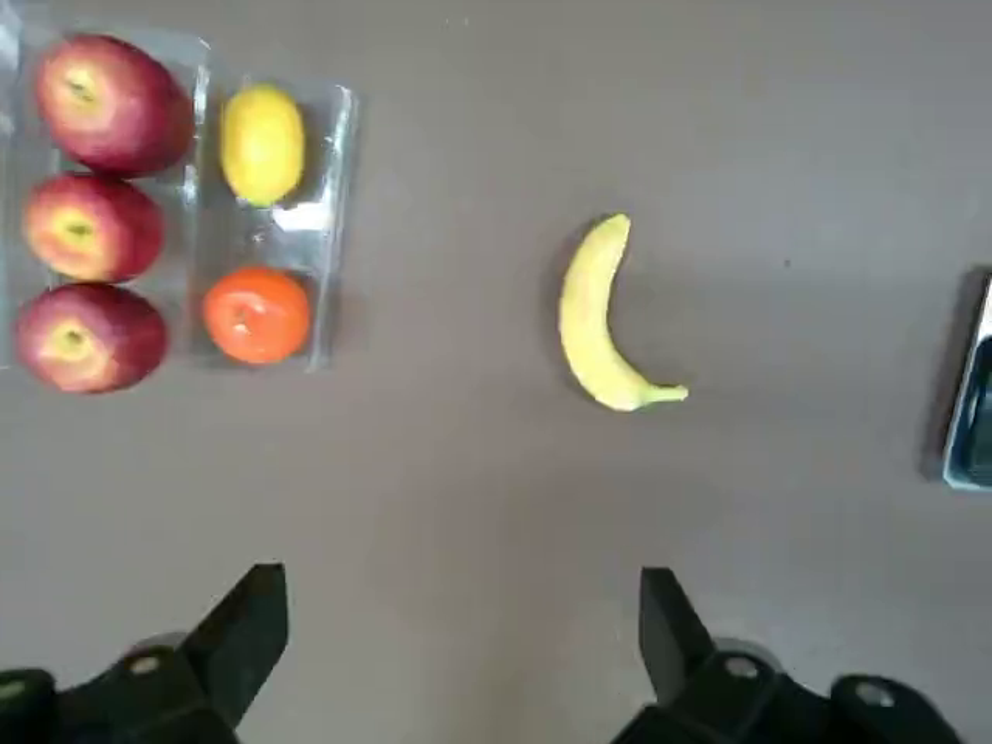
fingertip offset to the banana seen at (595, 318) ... right by 82 millimeters, up by 58 millimeters, forward by 346 millimeters
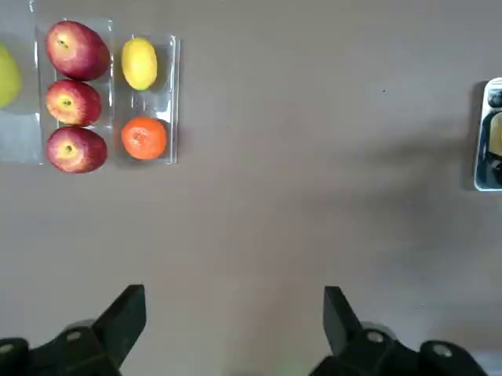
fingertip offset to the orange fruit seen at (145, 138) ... left by 177 millimeters, up by 96 millimeters, forward by 364 millimeters
